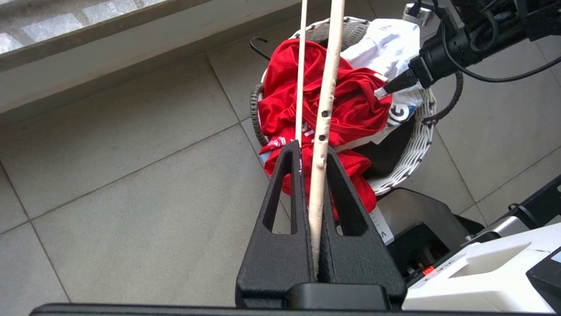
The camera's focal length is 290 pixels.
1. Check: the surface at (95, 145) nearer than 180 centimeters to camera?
Yes.
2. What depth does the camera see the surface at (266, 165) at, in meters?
Around 0.483 meters.
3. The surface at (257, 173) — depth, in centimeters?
Around 86.2 centimeters.
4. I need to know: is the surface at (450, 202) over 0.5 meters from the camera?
Yes.
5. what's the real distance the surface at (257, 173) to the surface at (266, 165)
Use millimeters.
Around 384 millimeters.
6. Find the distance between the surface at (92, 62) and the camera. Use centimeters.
Around 66.2 centimeters.
